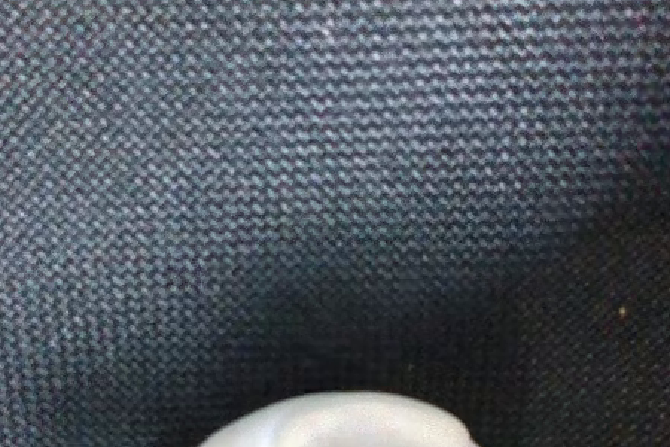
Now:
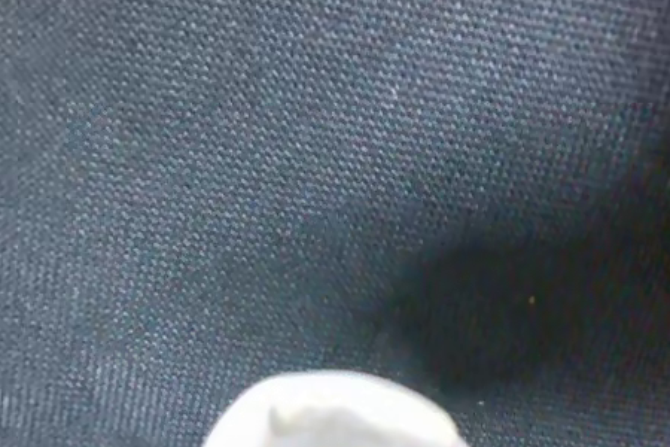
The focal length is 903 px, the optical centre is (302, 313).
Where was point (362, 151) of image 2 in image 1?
[296, 136]
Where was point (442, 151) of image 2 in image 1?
[425, 107]
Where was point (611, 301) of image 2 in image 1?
out of view
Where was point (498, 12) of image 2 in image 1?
out of view
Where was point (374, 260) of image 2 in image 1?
[357, 298]
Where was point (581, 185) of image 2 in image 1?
[666, 110]
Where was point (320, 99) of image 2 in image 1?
[208, 69]
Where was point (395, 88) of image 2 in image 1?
[322, 23]
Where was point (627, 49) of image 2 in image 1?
out of view
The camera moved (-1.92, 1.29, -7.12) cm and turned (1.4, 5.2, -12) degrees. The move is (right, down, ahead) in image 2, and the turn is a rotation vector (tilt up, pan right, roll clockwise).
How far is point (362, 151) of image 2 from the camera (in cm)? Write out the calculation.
Match in image 1: (296, 136)
Lens distortion: small
Corrected for the turn = (296, 136) rotated by (-1.4, -5.2, 12) degrees = (249, 152)
Shift in x = 249 − 362 = -113 px
Pixels from centre = 249 − 302 = -53 px
Depth = (focal length × move right − pixels from centre × move ahead) ÷ shift = (903 × (-1.92) − (-53) × (-7.12)) ÷ (-113) = (-1733.76 − 377.36) ÷ (-113) = -2111.12 ÷ (-113) = 18.7 cm
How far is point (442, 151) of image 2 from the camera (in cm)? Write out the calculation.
Match in image 1: (425, 107)
Lens distortion: small
Corrected for the turn = (425, 107) rotated by (-1.4, -5.2, 12) degrees = (380, 153)
Shift in x = 380 − 442 = -62 px
Pixels from centre = 380 − 302 = 78 px
Depth = (focal length × move right − pixels from centre × move ahead) ÷ shift = (903 × (-1.92) − 78 × (-7.12)) ÷ (-62) = (-1733.76 − (-555.36)) ÷ (-62) = -1178.4 ÷ (-62) = 19.0 cm
